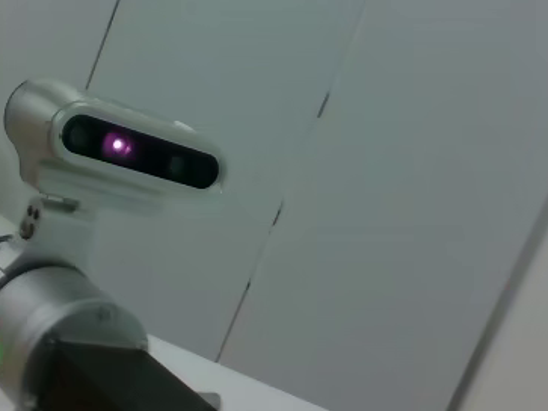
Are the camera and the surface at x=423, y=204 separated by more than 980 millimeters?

yes

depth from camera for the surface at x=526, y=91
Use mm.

1407 millimeters

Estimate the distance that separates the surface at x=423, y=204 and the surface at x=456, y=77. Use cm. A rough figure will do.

21 centimeters

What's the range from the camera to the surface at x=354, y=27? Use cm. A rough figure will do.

144 centimeters

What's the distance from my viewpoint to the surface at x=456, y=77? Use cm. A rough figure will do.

142 centimeters

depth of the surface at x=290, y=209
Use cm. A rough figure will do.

153 centimeters

